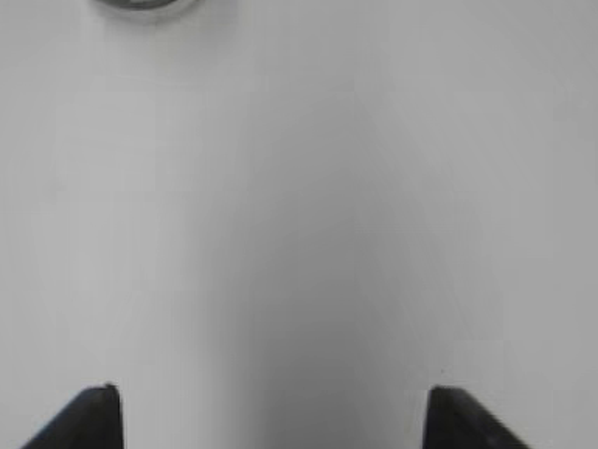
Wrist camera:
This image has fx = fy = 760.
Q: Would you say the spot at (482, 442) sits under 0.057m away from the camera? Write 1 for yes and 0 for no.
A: 0
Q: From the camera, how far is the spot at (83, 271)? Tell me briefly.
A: Estimated at 0.321m.
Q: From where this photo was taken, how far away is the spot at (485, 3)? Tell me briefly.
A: Estimated at 0.339m.
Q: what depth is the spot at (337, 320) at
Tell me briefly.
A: About 0.329m from the camera.
